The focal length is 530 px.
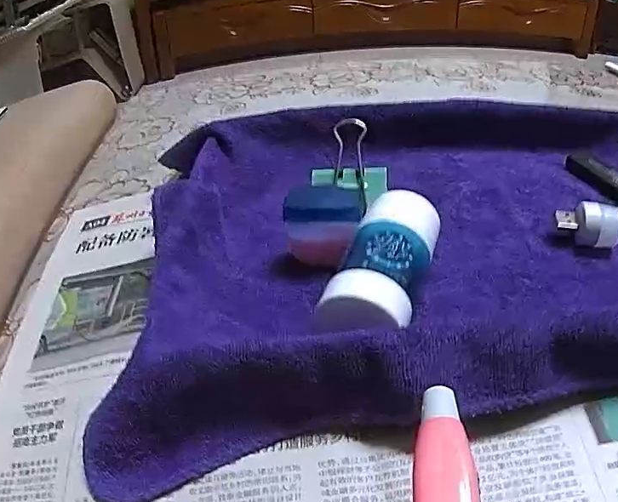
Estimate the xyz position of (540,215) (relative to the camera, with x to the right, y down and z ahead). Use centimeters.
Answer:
(12.8, -2.4, 27.6)

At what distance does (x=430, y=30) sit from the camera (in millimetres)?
1966

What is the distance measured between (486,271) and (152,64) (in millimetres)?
2044

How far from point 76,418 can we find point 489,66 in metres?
0.503

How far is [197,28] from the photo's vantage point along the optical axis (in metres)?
1.912

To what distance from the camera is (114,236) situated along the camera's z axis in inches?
12.51

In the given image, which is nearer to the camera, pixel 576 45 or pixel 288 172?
pixel 288 172

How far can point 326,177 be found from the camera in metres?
0.288

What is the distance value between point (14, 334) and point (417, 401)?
227mm

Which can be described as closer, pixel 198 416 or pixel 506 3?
pixel 198 416

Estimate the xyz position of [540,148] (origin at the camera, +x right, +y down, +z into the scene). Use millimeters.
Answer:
(154, -78, 339)

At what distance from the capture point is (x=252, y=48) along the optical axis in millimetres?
1986

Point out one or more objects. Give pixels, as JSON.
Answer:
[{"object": "purple towel", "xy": [494, 310]}]

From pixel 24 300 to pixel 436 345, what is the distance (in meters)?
0.247

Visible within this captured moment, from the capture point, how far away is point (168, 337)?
187 mm

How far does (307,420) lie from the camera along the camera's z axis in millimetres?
183

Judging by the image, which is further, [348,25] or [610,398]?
[348,25]

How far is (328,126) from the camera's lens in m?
0.339
